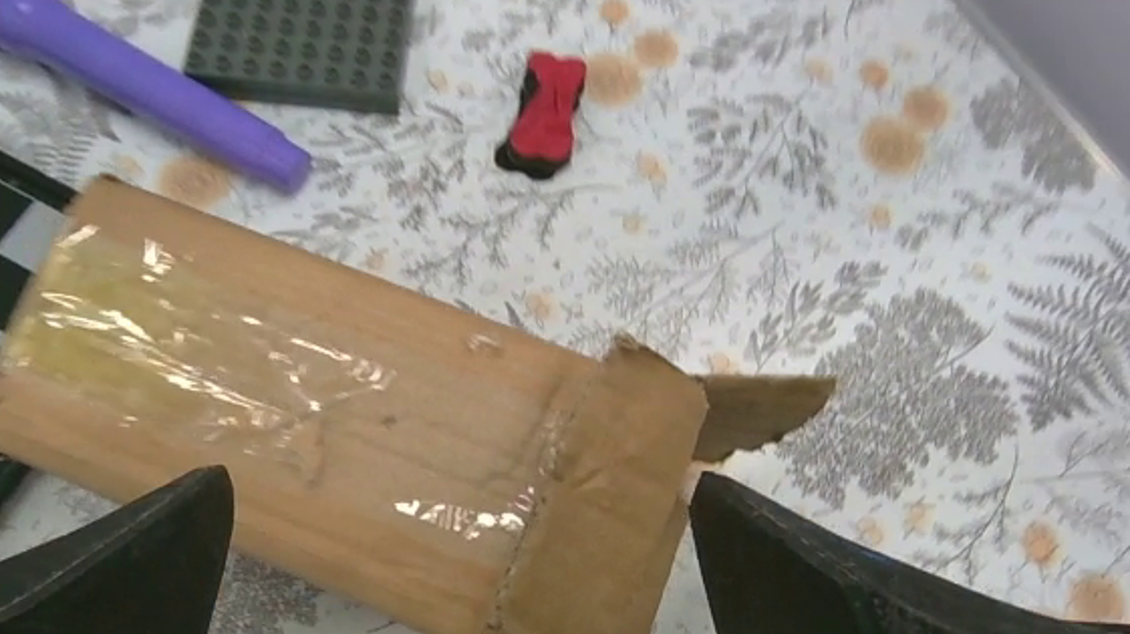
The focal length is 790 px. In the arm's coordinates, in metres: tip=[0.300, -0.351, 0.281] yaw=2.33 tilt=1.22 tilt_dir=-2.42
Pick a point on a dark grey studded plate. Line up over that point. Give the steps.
Dark grey studded plate: pixel (305, 19)
Where the gripper would land: (440, 559)
Gap right in the image ≈ -0.080 m
Gap up in the image ≈ 0.339 m
Image right, in the arm's axes = (cos(yaw), sin(yaw)) = (cos(2.33), sin(2.33)) = (-0.688, 0.725)
Image up, in the arm's axes = (-sin(yaw), cos(yaw)) = (-0.725, -0.688)
Move = gap right × image right + gap up × image up = -0.080 × (-0.688, 0.725) + 0.339 × (-0.725, -0.688) = (-0.191, -0.291) m
New position = tip + move = (0.300, -0.351) + (-0.191, -0.291) = (0.109, -0.642) m
Length of the move = √((-0.191)² + (-0.291)²) = 0.348 m
Lined up before the move (within 0.02 m)? 0.348 ≥ 0.02, so no
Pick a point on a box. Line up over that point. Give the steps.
Box: pixel (466, 476)
Where the gripper would land: (440, 559)
Gap right in the image ≈ 0.008 m
Gap up in the image ≈ 0.026 m
Image right, in the arm's axes = (cos(yaw), sin(yaw)) = (cos(2.33), sin(2.33)) = (-0.688, 0.725)
Image up, in the arm's axes = (-sin(yaw), cos(yaw)) = (-0.725, -0.688)
Move = gap right × image right + gap up × image up = 0.008 × (-0.688, 0.725) + 0.026 × (-0.725, -0.688) = (-0.024, -0.012) m
New position = tip + move = (0.300, -0.351) + (-0.024, -0.012) = (0.276, -0.363) m
Length of the move = √((-0.024)² + (-0.012)²) = 0.027 m
Lined up before the move (within 0.02 m)? 0.027 ≥ 0.02, so no
